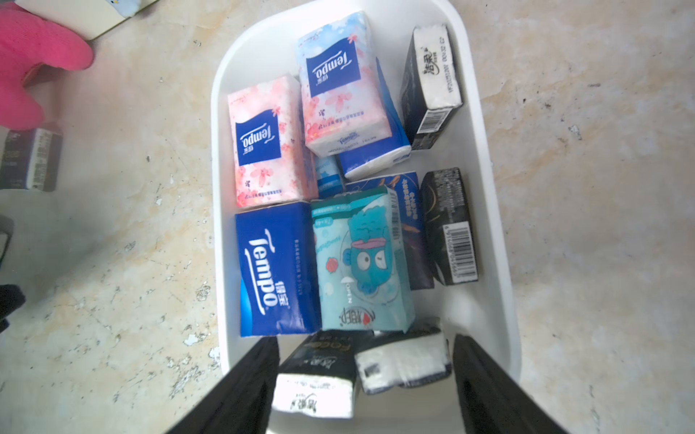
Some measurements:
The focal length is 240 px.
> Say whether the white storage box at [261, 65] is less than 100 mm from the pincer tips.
Nope.
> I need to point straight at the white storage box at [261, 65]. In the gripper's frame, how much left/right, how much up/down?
Left: 66 mm / up: 98 mm.
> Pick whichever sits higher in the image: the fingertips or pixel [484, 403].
The fingertips.
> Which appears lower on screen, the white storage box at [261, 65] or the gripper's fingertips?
The gripper's fingertips.
